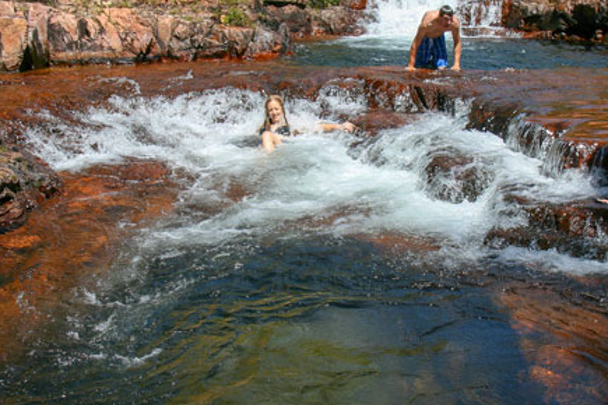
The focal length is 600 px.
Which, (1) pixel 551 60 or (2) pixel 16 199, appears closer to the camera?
(2) pixel 16 199

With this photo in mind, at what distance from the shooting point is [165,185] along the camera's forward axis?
6.61 metres

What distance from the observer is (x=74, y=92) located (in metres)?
8.78

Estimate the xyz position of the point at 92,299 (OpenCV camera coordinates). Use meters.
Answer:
(-1.47, 0.68, 4.24)

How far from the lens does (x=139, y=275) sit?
4.59 metres

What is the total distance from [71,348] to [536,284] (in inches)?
124

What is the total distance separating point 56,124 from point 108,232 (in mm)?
3048

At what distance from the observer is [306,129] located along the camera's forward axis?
27.2ft

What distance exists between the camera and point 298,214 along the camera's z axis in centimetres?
580

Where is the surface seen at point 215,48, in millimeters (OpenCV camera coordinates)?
(-1739, -3065, 11915)

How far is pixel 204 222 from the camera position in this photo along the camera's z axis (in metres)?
5.64

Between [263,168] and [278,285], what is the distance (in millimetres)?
2977

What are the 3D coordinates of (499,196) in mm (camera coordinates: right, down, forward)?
(1847, -59, 5561)

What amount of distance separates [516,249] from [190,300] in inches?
103

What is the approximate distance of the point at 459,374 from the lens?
330 cm

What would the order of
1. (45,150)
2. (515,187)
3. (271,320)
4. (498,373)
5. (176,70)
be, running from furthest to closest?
(176,70), (45,150), (515,187), (271,320), (498,373)

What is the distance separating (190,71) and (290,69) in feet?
5.65

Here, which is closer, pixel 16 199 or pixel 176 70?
pixel 16 199

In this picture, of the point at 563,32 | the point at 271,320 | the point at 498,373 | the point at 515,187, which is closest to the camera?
the point at 498,373

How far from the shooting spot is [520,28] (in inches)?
620

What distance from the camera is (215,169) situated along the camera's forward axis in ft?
23.7

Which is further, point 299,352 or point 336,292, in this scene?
point 336,292

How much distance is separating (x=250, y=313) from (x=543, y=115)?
449cm
